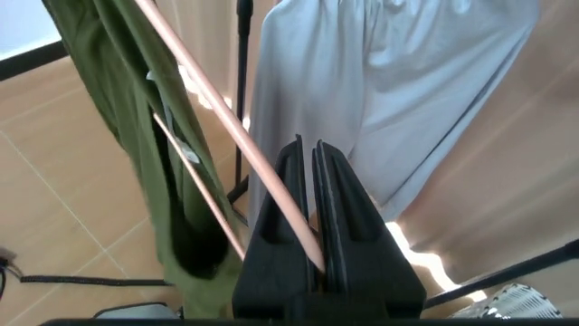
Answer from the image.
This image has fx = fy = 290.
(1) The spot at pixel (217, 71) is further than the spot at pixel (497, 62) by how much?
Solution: Just about 0.781 m.
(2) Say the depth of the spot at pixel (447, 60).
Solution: Depth: 0.450 m.
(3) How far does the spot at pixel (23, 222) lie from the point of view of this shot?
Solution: About 1.096 m from the camera.
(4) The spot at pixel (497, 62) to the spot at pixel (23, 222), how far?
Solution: About 1.526 m, straight-line.
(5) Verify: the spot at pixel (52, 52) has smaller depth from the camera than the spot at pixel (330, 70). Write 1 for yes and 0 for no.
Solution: 0
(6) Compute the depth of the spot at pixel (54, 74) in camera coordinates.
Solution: It's about 1.447 m away.
